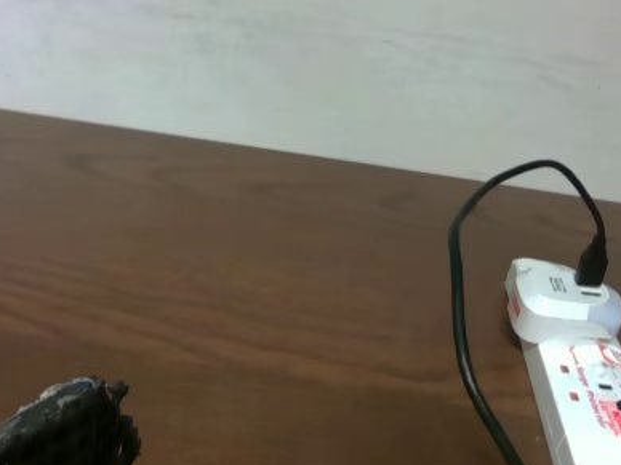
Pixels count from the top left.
Is the narrow white power strip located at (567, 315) to the gripper's left or to its right?

right

What is the projected distance from the fingertips to the narrow white power strip along the approach direction?

21.8 cm

